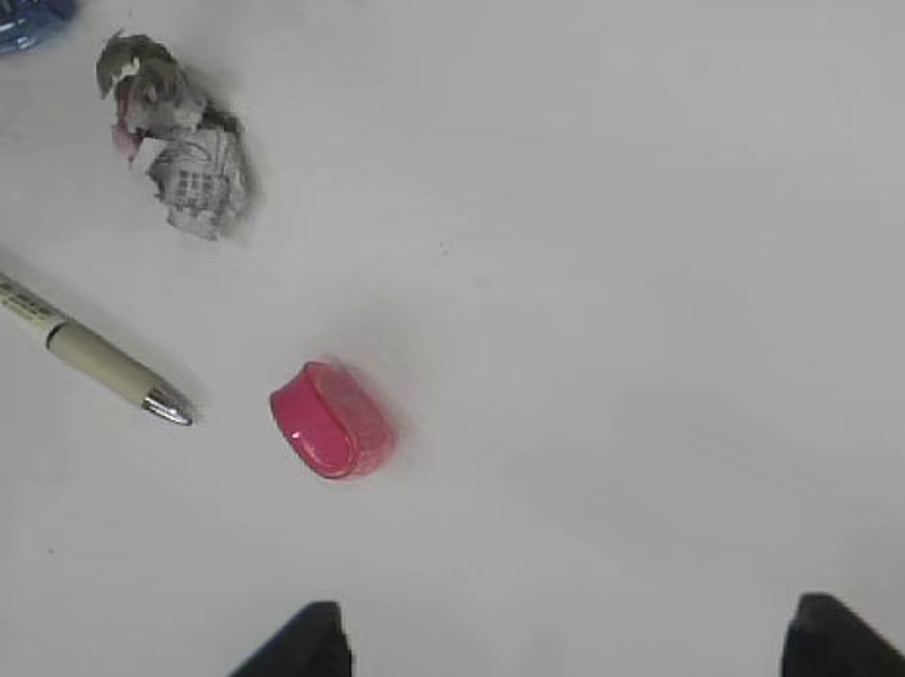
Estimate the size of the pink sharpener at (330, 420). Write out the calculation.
Physical size ≈ 3.8 cm
Edge pixels: (293, 378), (374, 469)
Apparent size = sqrt((374 - 293)^2 + (469 - 378)^2) = 122 px
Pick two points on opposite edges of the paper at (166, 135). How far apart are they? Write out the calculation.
Physical size ≈ 3.3 cm
Edge pixels: (131, 161), (211, 105)
Apparent size = sqrt((211 - 131)^2 + (161 - 105)^2) = 98 px
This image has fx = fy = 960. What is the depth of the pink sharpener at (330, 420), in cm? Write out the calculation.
Distance = focal length * physical size / apparent size = 960 * 3.8 / 122 = 29.9 cm
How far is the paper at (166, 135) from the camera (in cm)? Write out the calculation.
Distance = focal length * physical size / apparent size = 960 * 3.3 / 98 = 32.3 cm
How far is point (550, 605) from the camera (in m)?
0.333
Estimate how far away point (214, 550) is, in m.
0.346
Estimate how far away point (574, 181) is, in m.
0.314
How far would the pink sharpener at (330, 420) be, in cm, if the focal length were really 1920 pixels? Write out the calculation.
Distance = focal length * physical size / apparent size = 1920 * 3.8 / 122 = 59.8 cm
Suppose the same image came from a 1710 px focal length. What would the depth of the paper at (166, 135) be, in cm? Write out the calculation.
Distance = focal length * physical size / apparent size = 1710 * 3.3 / 98 = 57.6 cm
